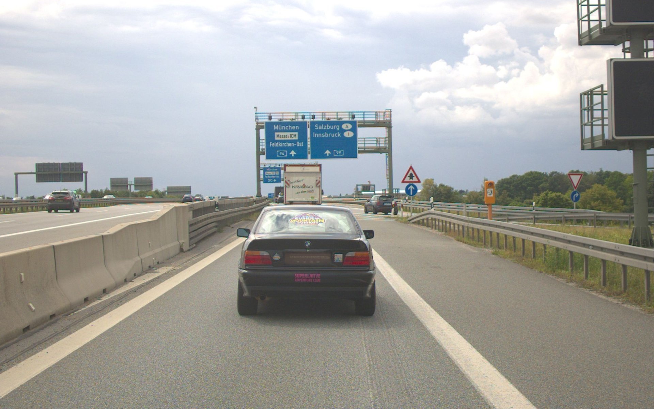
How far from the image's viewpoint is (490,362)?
34.3 feet

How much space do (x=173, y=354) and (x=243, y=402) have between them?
2.63 meters

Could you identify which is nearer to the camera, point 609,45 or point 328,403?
point 328,403

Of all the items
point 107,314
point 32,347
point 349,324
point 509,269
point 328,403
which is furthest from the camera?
point 509,269

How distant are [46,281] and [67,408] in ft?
18.7

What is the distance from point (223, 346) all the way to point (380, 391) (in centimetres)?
302

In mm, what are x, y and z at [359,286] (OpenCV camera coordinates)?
(379, 940, 12841)

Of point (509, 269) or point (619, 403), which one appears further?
point (509, 269)

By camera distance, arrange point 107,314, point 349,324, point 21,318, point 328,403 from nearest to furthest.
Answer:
point 328,403, point 21,318, point 349,324, point 107,314

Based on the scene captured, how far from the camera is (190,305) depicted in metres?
15.5

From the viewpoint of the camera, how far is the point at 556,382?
30.8 feet

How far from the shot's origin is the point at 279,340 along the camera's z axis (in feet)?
39.0

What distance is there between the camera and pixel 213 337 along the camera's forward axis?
12075 millimetres

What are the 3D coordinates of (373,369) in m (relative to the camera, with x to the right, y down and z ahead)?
(0.42, 1.44, 9.97)

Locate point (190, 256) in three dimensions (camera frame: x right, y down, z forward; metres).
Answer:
(-3.10, 1.29, 26.90)

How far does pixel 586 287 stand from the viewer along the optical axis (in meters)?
19.8

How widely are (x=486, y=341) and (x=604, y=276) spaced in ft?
31.8

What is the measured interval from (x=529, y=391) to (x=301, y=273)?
169 inches

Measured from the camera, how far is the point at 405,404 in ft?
27.5

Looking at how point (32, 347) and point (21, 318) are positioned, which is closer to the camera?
point (32, 347)

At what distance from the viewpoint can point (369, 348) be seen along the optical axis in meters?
11.4

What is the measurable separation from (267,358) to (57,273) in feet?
14.8

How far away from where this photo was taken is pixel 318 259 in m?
12.8
